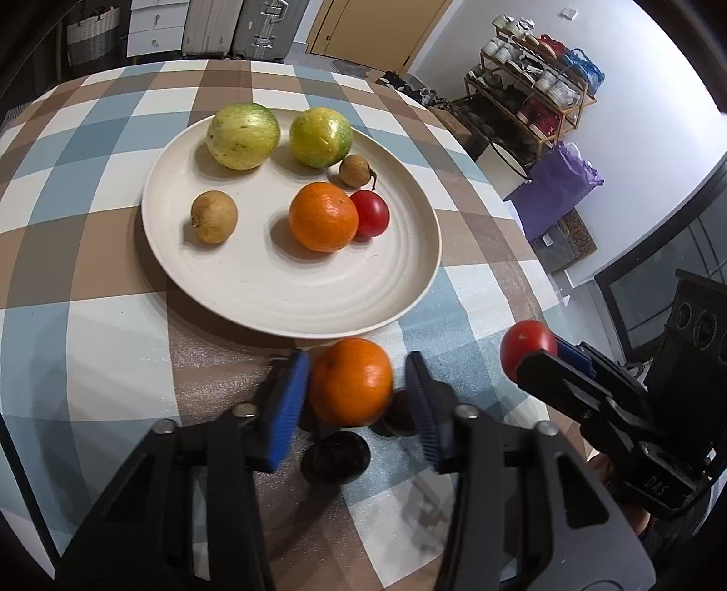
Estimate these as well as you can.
Question: depth from camera for the plate at (254, 291)
Give it in millimetres. Just the number.
Answer: 158

Question: Camera-to-orange at (352, 380) range? Give it in millimetres. Just the number.
Answer: 114

Question: How far does the orange at (352, 380) sit from the plate at (254, 291)? Give it in millimetres. Just the number.
Answer: 82

Question: Camera-to-pixel (229, 110) range? Give it in millimetres. Just the number.
Answer: 158

Question: Estimate the distance between the camera and pixel (389, 272). Give it in millimetres. Just the number.
Answer: 204

